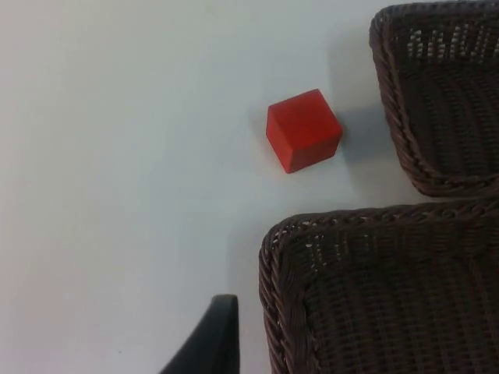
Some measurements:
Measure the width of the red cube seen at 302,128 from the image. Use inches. 2.6 inches, roughly.
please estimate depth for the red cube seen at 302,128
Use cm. 40.9 centimeters or so.
